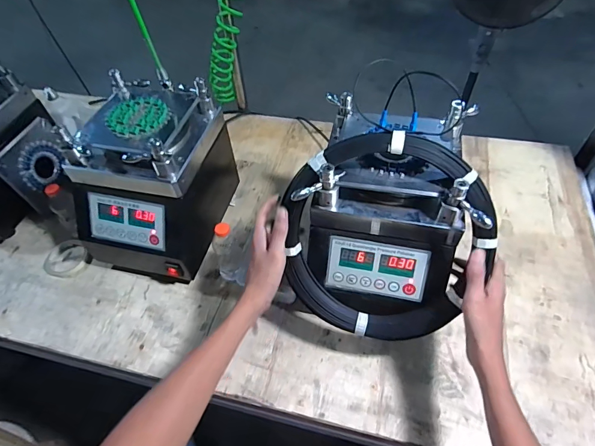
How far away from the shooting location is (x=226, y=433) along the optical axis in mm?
1146

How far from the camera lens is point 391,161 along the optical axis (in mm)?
537

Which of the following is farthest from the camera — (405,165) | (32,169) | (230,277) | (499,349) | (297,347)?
(32,169)

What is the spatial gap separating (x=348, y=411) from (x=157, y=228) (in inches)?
17.62

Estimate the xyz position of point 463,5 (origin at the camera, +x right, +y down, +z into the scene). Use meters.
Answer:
(0.637, -0.836, 1.428)

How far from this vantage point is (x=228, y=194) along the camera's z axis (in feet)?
2.794

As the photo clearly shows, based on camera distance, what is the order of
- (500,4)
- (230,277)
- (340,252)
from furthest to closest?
(500,4)
(230,277)
(340,252)

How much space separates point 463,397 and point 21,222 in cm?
101.3

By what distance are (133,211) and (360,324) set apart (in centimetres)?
44.0

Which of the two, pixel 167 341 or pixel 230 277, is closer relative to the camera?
pixel 167 341

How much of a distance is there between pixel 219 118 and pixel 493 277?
556 mm

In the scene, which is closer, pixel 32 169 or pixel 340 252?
pixel 340 252

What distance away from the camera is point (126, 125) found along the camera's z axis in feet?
2.101

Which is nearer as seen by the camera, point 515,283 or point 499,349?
point 499,349

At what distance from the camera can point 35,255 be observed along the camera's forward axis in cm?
82.2

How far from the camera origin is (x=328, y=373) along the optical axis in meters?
0.630

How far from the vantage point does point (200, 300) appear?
73.2 cm

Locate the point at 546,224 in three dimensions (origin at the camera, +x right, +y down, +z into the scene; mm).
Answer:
(528, 3, 787)

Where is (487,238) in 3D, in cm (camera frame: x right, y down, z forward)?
(25.9, 2.2, 50.6)

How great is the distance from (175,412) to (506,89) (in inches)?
97.55

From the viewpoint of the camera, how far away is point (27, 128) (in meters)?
0.820

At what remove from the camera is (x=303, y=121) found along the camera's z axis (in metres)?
1.059

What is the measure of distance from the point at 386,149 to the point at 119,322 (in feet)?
1.933
